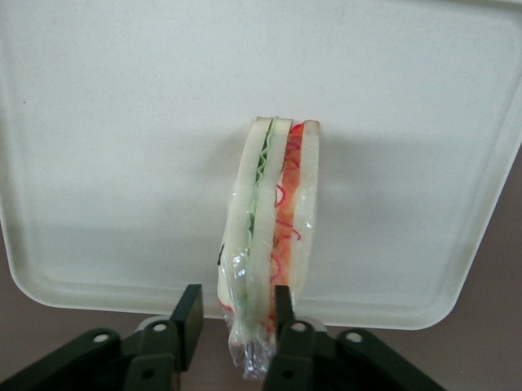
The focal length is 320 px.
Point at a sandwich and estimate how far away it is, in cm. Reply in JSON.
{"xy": [270, 220], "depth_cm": 16.3}
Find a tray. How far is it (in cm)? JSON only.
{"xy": [122, 147], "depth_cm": 23.1}
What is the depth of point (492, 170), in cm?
24.3
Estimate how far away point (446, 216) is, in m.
0.258
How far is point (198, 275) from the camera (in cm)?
27.2
